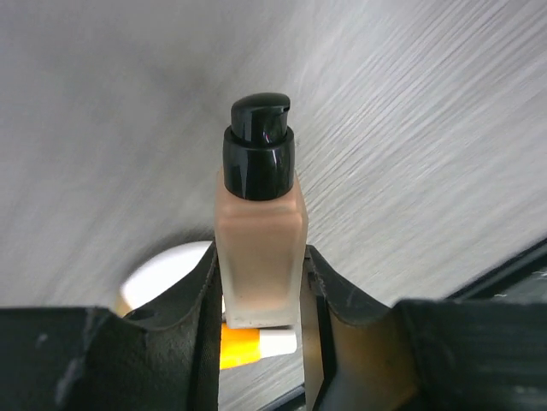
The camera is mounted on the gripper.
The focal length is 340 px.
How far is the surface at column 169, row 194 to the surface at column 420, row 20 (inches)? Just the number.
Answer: 6.2
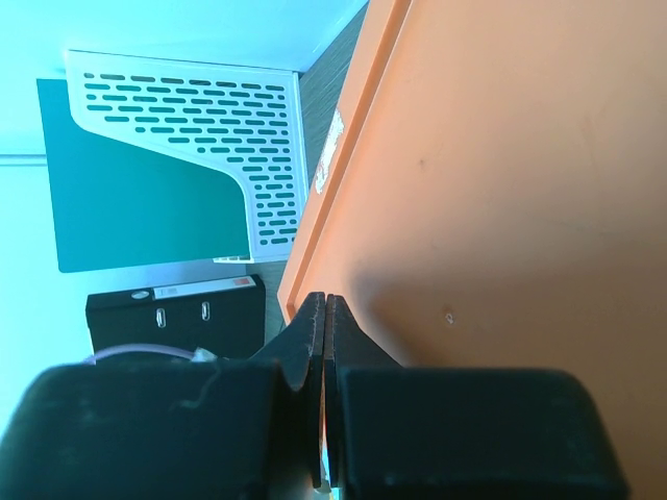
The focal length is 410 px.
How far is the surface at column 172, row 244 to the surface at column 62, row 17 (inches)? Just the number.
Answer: 10.7
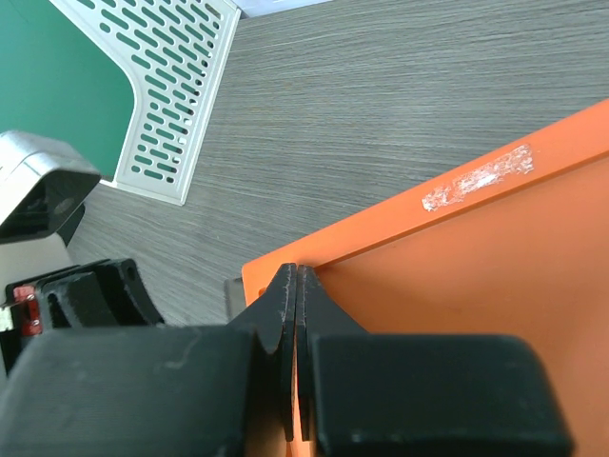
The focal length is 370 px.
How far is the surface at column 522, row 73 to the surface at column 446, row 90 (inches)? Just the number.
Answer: 1.9
